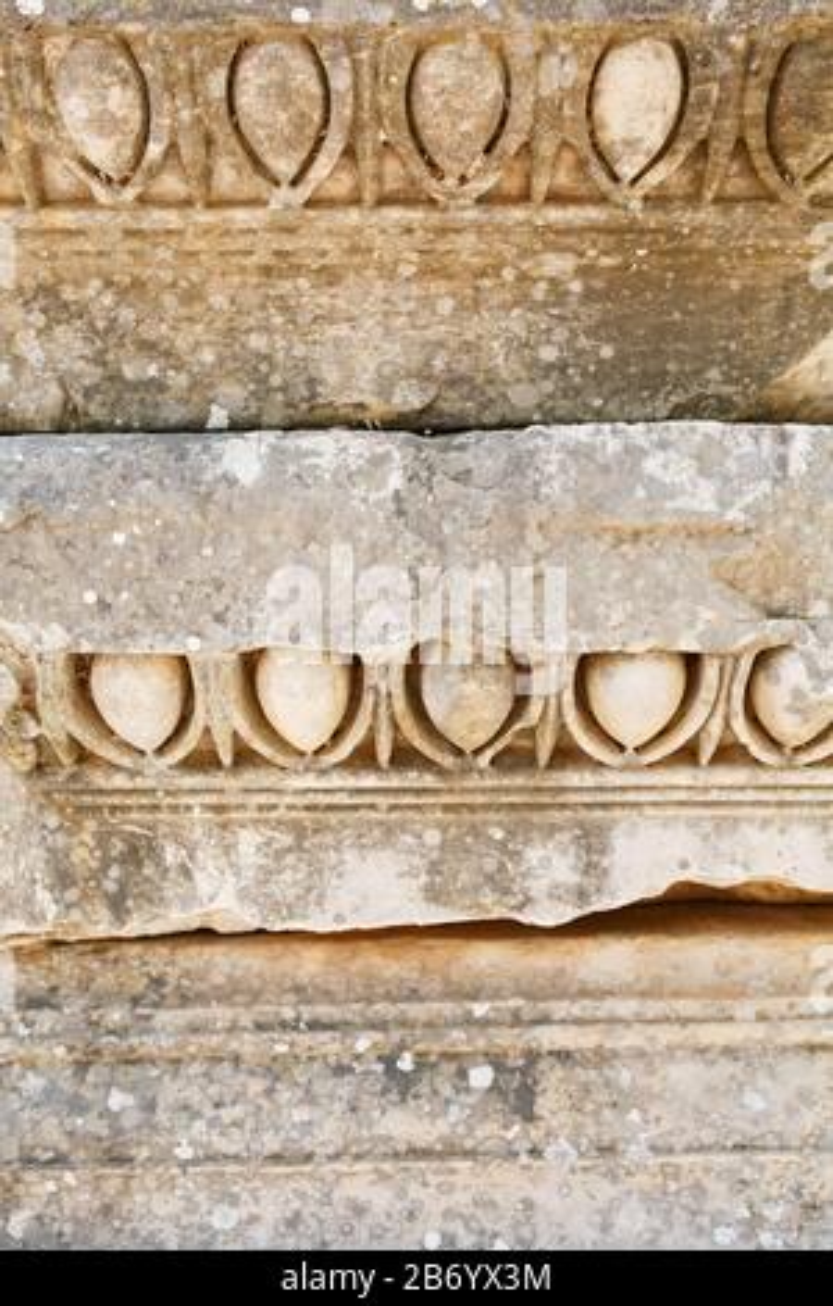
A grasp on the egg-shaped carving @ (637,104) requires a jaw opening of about 6cm.
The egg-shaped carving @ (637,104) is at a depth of 133cm.
